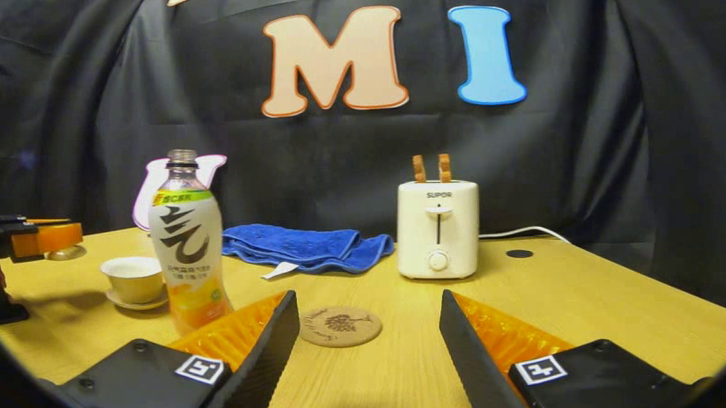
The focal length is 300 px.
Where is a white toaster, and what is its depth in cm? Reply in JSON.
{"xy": [437, 209], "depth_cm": 44.9}
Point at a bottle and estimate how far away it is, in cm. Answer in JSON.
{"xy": [185, 210], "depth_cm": 20.3}
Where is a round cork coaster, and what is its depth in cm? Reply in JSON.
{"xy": [335, 325], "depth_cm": 30.1}
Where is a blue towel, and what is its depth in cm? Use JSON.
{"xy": [262, 243], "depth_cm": 59.4}
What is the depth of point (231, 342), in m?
0.087
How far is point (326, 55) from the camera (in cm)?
72.6
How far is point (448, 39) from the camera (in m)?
0.692
